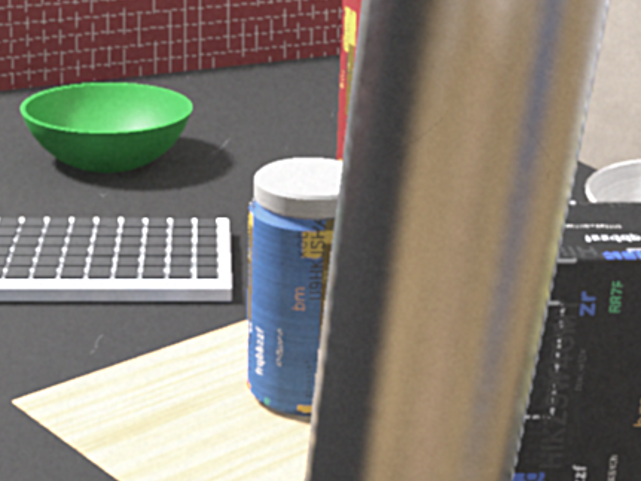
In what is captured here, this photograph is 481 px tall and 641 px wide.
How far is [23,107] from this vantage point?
1.237 m

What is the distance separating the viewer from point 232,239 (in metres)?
1.104

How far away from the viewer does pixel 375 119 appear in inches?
13.10

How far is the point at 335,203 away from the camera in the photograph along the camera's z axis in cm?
79.4

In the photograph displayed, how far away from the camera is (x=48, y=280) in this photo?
3.230 ft

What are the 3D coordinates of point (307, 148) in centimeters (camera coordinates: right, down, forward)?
(-1.3, -8.7, 131.8)

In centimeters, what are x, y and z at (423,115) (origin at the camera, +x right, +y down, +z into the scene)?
(2.4, -2.9, 32.2)

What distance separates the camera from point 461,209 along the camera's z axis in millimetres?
330

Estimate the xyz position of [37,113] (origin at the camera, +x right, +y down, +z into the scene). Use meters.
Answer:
(-0.256, -0.115, 1.269)

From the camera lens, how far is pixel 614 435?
55.1 cm

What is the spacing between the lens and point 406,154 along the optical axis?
328 mm

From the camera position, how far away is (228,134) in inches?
53.08
